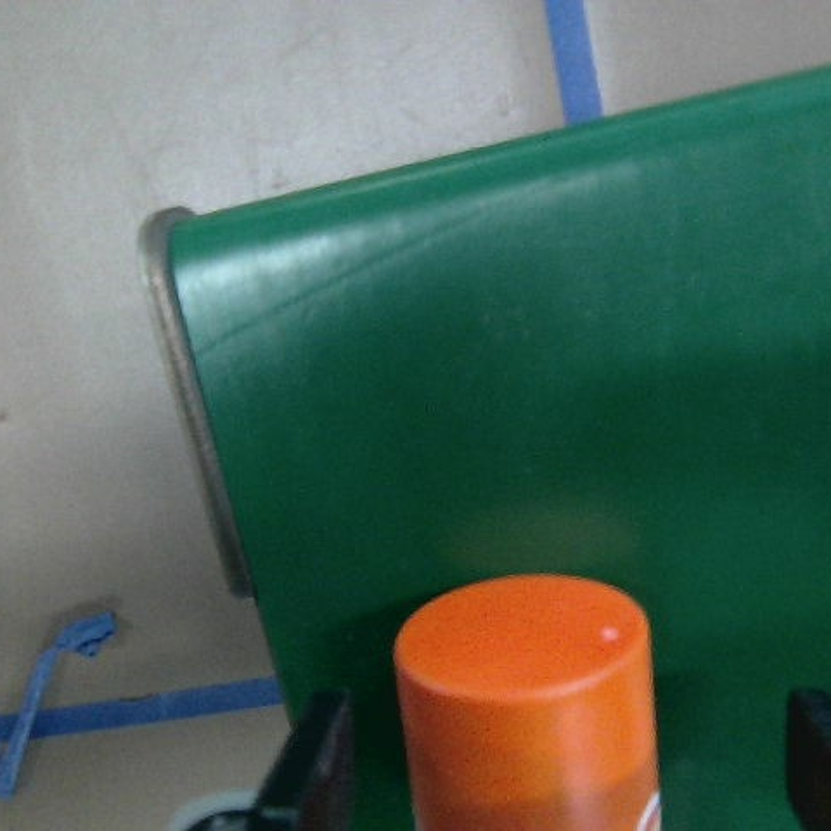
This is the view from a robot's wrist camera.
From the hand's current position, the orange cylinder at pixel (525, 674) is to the left.
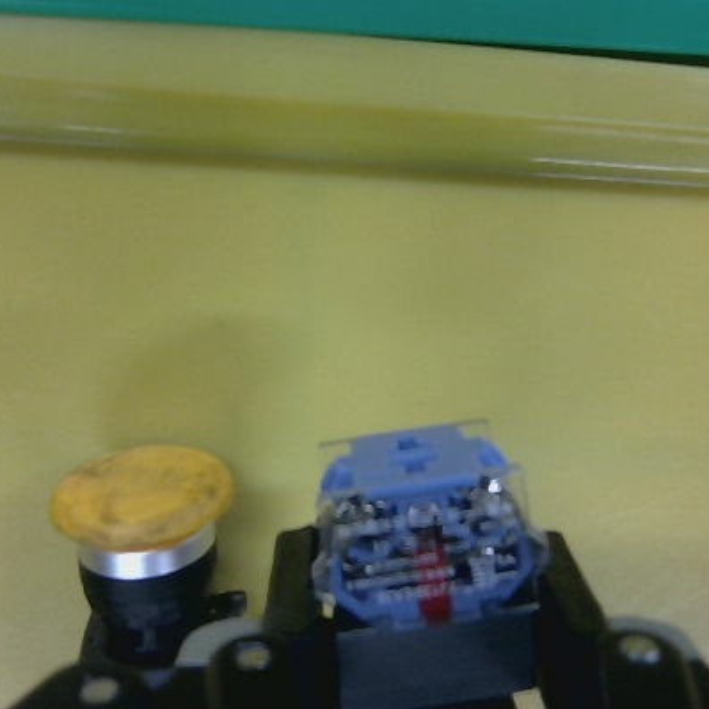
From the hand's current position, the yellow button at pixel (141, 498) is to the left.
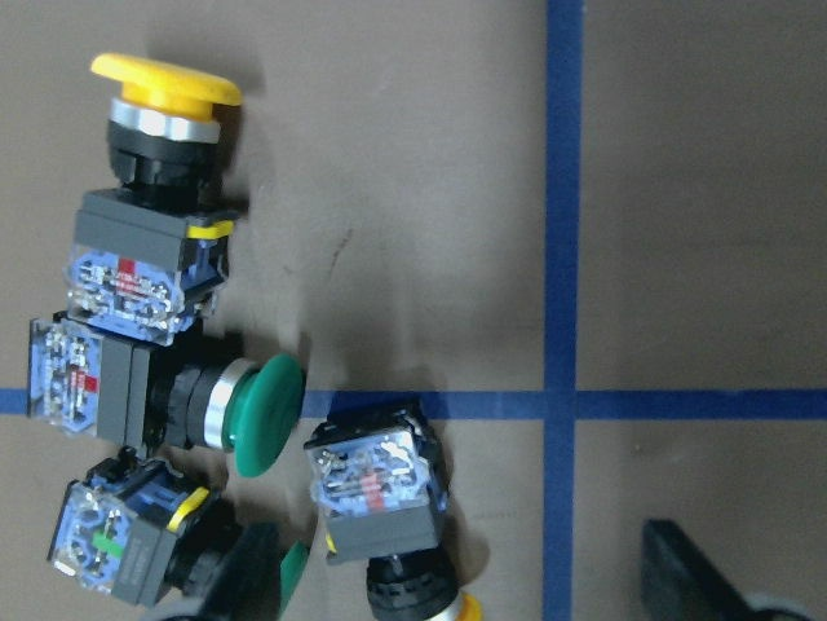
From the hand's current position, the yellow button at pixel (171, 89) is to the left.
